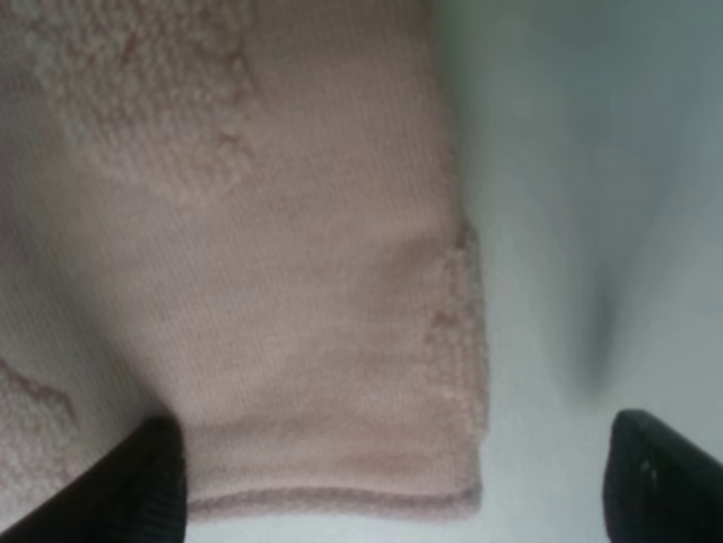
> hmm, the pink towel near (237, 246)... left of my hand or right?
left
